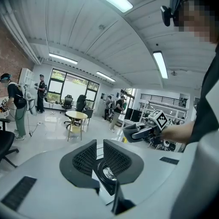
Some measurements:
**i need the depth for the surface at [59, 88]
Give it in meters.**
3.40 m.

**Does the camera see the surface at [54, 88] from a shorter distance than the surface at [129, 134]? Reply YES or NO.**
NO.

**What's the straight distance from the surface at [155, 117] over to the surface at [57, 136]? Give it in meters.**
2.17 m.

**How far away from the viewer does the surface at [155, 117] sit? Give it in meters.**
0.26 m.

